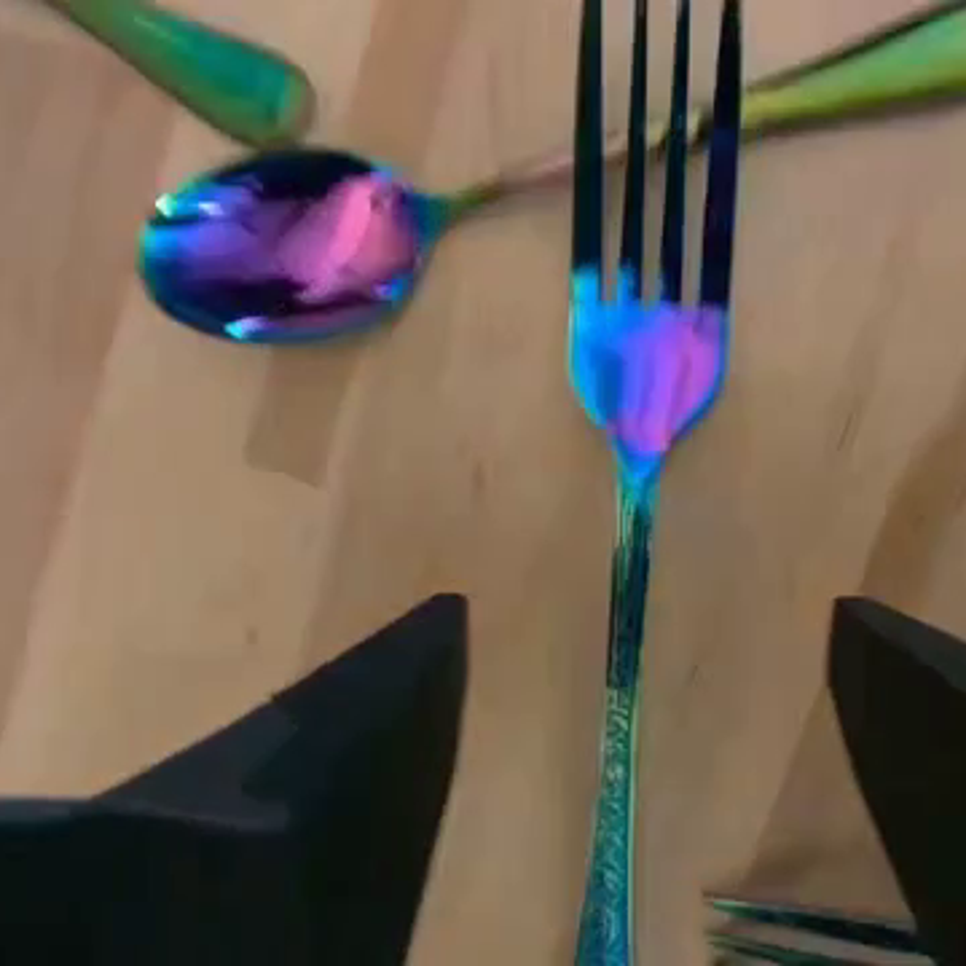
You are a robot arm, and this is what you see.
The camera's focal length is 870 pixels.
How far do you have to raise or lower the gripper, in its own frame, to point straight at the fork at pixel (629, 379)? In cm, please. 2.5 centimetres up
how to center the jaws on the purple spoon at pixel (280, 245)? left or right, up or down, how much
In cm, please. 5.2 centimetres to the left, then 4.5 centimetres up
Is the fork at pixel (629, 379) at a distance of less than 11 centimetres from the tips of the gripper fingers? yes
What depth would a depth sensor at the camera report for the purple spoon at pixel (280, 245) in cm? 13.3 centimetres
